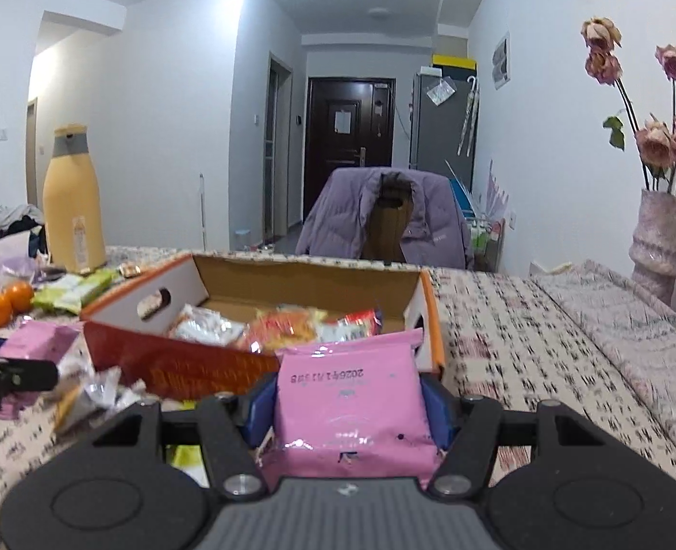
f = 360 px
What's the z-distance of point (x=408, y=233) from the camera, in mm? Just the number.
1224

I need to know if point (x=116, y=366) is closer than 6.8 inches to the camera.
No.

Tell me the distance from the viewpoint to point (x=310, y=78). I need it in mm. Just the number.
4417

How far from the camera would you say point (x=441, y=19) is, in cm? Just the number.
290.5

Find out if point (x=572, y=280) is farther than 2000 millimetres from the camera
No.

